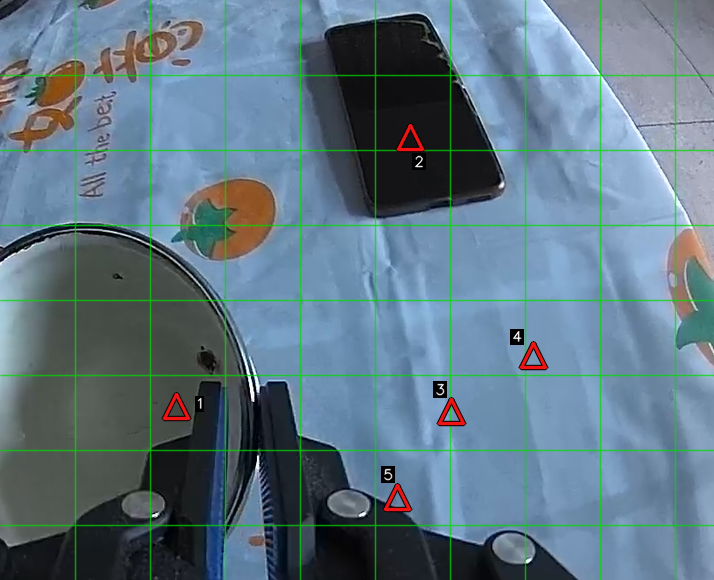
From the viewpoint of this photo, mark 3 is 8.9 inches away.
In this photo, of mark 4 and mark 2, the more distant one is mark 2.
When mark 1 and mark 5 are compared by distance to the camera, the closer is mark 1.
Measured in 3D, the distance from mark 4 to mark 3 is 1.8 inches.
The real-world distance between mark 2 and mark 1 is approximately 7.9 inches.
